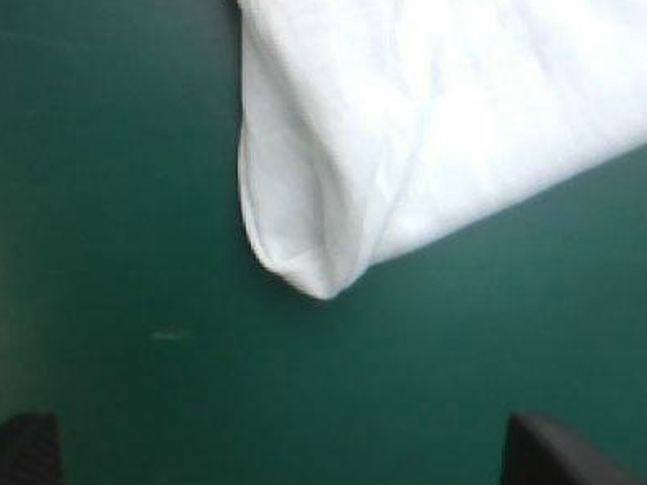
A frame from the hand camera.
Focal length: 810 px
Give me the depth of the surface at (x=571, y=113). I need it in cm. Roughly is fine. around 20 cm
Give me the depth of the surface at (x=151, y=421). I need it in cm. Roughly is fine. around 20 cm
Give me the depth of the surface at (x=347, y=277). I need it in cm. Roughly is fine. around 20 cm
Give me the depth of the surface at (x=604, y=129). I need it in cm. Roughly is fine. around 20 cm
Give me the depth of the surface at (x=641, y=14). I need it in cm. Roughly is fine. around 20 cm
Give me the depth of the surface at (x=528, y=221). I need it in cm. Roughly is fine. around 21 cm
